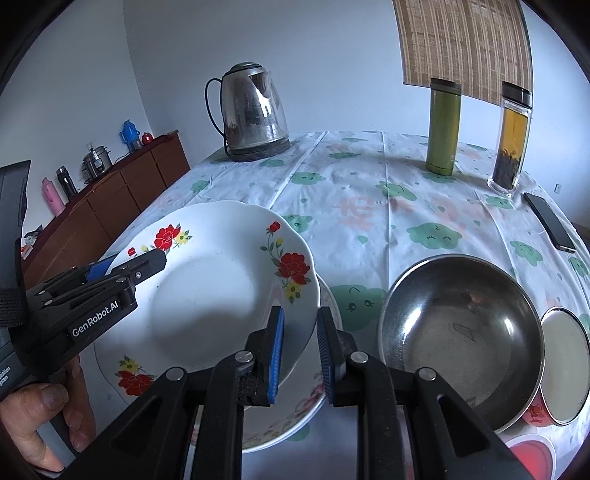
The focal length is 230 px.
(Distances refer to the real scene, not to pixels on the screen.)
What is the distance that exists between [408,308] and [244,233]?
0.449ft

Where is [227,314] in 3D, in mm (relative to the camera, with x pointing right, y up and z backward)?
(-50, -43, -154)

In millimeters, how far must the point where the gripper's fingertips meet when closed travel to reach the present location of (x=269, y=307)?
28

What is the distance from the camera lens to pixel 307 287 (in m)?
0.14

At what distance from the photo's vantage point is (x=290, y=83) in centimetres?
135.4

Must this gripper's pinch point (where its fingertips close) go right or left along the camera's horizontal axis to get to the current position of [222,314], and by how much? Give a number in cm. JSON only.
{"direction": "left", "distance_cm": 5.5}

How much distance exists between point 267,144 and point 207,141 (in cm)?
187.0

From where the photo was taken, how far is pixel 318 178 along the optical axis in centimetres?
37.3

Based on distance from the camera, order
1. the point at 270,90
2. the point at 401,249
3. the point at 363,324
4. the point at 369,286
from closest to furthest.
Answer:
the point at 363,324 < the point at 369,286 < the point at 401,249 < the point at 270,90

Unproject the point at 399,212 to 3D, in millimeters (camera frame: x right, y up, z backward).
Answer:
(136, 56, -277)

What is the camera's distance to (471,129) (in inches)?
44.92

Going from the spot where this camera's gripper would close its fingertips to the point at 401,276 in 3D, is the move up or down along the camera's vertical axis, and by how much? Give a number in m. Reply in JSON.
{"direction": "up", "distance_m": 0.022}

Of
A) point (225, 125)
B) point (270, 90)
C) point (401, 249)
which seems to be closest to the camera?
point (401, 249)

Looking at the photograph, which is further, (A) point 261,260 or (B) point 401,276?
(A) point 261,260

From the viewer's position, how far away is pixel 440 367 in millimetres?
123

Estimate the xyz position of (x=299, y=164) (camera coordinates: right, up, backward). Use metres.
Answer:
(0.005, 0.178, -0.428)

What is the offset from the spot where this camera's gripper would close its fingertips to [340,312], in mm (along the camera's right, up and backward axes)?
(36, -13, -56)

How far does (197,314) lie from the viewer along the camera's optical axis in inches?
6.09

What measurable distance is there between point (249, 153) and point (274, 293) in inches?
17.40

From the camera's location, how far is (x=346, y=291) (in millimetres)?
200

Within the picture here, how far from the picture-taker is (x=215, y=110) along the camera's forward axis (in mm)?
1655

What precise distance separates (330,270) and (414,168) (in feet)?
0.98

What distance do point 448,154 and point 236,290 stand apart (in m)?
0.42

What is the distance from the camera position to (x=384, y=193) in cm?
31.2

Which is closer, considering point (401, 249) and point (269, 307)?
point (269, 307)

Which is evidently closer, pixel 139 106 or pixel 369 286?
pixel 369 286

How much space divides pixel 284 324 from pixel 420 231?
207 mm
